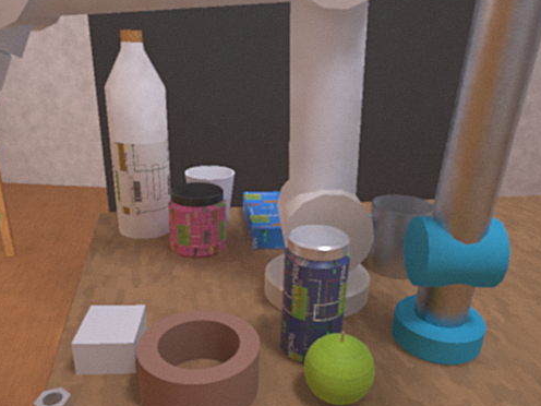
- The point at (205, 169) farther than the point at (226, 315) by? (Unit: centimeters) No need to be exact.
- Approximately 35 cm.
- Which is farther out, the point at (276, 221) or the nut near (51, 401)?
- The point at (276, 221) is the farther one.
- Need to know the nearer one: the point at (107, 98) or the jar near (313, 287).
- It's the jar near (313, 287).
